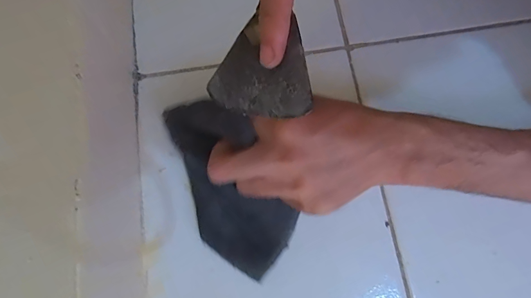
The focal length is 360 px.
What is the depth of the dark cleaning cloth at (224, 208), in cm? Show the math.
Opposite edges: (171, 108), (260, 280)
Actual size ≈ 14.9 cm
Size in the image = √((260 − 171)² + (280 − 108)²) = 194 px
Depth = focal length × actual size / size in the image = 360 × 14.9 / 194 = 27.6 cm
